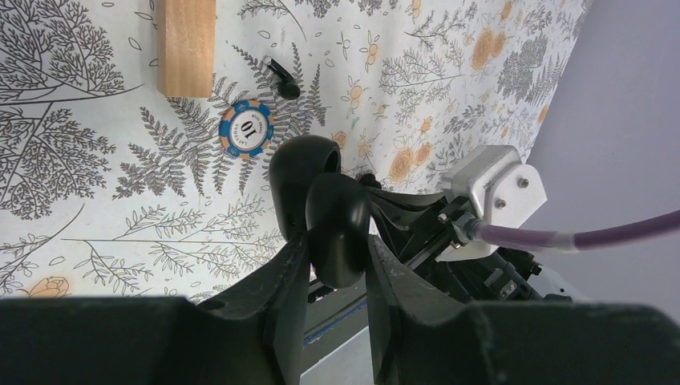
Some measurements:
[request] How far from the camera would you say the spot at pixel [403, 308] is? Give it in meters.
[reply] 0.070 m or so.
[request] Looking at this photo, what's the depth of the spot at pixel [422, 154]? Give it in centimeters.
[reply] Somewhere near 41.7 cm.
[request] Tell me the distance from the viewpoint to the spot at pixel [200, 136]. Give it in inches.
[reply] That's 8.4 in.
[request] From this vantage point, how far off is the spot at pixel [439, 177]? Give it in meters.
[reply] Estimated at 0.480 m.
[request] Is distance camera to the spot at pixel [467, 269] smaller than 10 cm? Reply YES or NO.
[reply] NO.
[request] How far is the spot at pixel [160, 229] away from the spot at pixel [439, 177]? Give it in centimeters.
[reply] My estimate is 36.5 cm.
